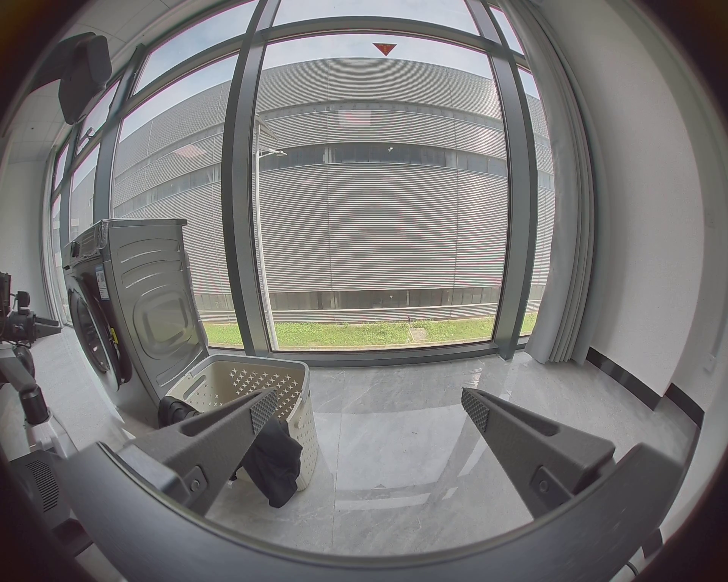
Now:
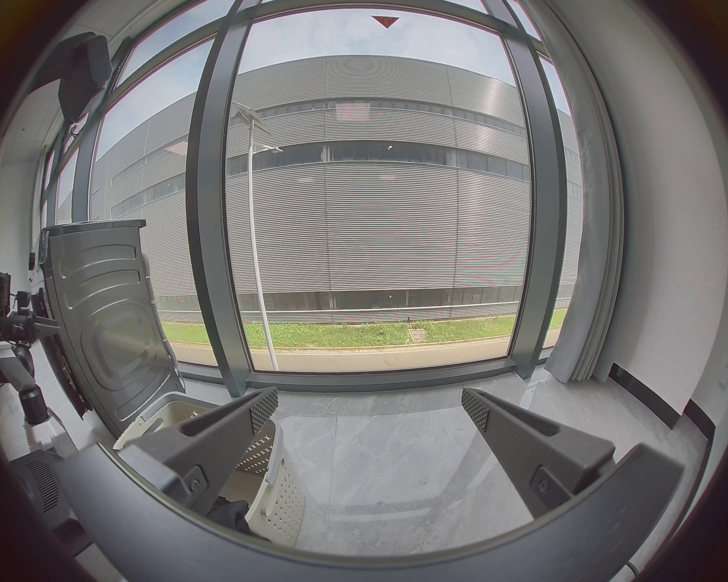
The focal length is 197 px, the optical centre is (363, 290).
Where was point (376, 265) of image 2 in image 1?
[376, 260]
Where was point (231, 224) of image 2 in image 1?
[253, 222]
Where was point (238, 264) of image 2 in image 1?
[262, 258]
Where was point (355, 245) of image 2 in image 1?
[359, 244]
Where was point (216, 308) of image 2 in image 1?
[245, 294]
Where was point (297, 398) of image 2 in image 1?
[309, 372]
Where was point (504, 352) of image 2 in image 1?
[488, 337]
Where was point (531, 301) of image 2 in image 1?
[509, 291]
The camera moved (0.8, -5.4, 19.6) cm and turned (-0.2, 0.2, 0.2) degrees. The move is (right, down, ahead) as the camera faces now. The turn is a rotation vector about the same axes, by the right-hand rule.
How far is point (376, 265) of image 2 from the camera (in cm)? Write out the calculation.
In image 1: (376, 260)
Lens distortion: small
With the camera's turn undone = (376, 260) rotated by (0.2, -0.2, -0.2) degrees = (375, 259)
Parallax in y = 259 - 265 = -6 px, too small to triangulate
Depth by eye ~ 79.6 cm
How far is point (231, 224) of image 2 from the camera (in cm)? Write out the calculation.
In image 1: (253, 222)
Lens distortion: too large to triangulate
Depth by eye ~ 71.8 cm
